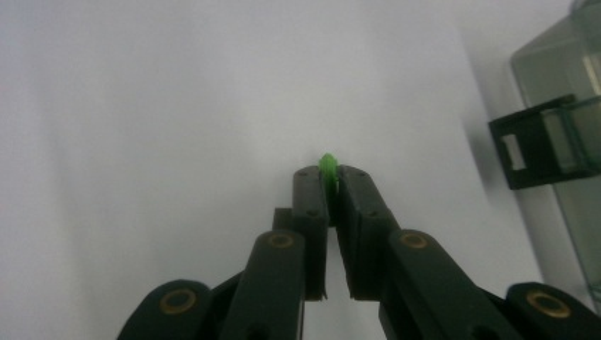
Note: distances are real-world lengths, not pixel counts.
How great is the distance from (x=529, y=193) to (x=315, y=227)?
0.334ft

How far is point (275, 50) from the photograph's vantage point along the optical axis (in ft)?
0.408

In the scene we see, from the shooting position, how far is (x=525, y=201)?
120mm

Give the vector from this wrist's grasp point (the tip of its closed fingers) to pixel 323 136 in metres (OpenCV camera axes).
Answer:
(0.001, -0.020, 0.009)

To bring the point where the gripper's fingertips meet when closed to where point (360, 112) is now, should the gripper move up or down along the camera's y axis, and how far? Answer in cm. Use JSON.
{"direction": "up", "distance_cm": 2.9}

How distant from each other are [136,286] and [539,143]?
0.502 ft

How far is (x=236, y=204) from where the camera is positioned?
0.120m

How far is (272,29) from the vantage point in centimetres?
12.5

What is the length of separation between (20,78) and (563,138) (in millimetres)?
198

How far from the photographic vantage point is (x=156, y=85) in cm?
12.3

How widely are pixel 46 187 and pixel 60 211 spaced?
0.037 feet

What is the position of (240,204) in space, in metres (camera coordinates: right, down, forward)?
(-0.023, 0.013, 0.120)

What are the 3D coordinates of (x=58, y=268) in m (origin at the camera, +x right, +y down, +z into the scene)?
(-0.092, 0.038, 0.117)

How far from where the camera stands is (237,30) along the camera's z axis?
4.91 inches

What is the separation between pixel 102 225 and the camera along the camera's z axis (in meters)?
0.119

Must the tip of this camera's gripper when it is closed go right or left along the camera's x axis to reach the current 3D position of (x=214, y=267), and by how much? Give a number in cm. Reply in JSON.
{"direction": "left", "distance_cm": 4.1}

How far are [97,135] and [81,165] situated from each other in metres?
0.013

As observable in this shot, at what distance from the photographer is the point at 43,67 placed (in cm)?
12.3

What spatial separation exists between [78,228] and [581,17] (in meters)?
0.183

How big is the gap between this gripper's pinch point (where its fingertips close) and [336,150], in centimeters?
1.8

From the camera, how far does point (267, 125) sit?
0.400ft

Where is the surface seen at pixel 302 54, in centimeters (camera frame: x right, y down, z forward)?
(0.1, -4.7, 12.4)
